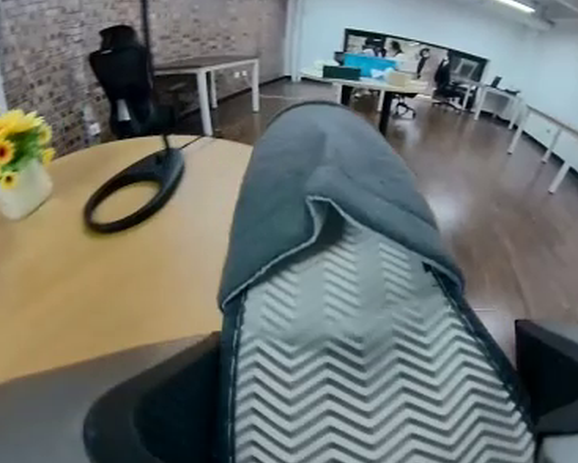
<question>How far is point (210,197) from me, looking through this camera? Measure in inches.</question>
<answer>Around 15.8 inches.</answer>
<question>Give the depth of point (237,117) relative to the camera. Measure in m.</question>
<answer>Around 3.166 meters.</answer>
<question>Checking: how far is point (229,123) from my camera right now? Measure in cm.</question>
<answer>Around 299.3 centimeters.</answer>
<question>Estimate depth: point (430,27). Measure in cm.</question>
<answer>Around 371.8 centimeters.</answer>
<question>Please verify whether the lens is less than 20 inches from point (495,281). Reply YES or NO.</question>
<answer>NO.</answer>
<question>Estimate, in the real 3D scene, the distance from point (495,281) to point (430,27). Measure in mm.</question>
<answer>Around 6078 millimeters.</answer>
